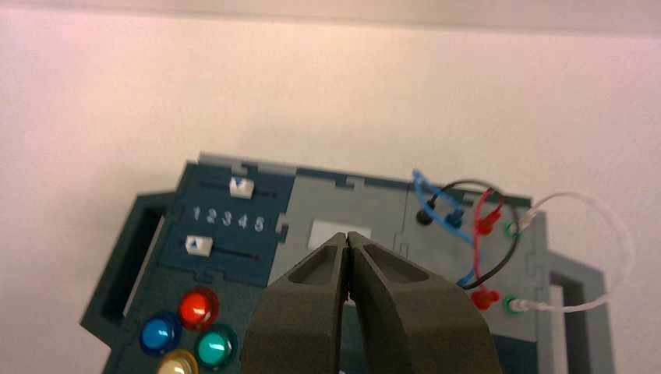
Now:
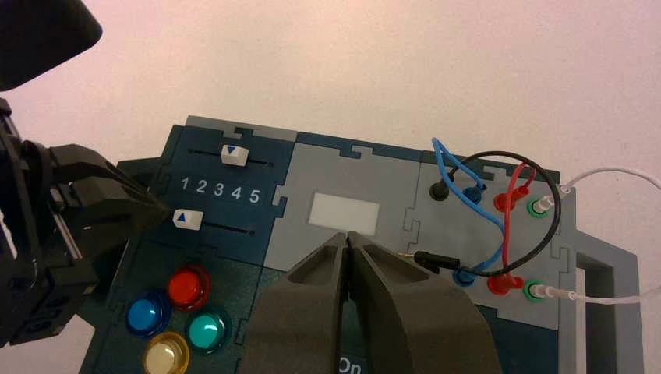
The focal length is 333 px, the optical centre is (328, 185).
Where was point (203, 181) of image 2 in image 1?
[213, 212]
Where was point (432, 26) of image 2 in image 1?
[418, 71]
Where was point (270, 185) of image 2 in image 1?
[272, 214]
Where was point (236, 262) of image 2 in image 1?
[242, 285]
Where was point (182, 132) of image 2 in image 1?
[194, 169]
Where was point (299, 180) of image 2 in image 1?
[299, 209]
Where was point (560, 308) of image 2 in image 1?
[537, 321]
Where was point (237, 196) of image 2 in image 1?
[243, 225]
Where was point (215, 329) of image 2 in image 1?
[222, 347]
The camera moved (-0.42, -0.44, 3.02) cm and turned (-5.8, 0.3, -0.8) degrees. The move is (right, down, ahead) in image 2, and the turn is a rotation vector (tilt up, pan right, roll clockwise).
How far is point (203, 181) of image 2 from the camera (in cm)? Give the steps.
Same point in image 1: (213, 212)
Lens distortion: small
Without the rotation = (213, 212) rotated by (5.8, -0.3, 0.8) degrees = (211, 177)
Shift in x = 211 - 203 = 8 px, too small to triangulate
Depth by eye: about 26.2 cm
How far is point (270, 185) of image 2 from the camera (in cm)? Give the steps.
Same point in image 1: (272, 214)
Lens distortion: small
Without the rotation = (272, 214) rotated by (5.8, -0.3, 0.8) degrees = (270, 179)
Shift in y = 179 - 185 = -6 px, too small to triangulate
Depth by eye: about 25.6 cm
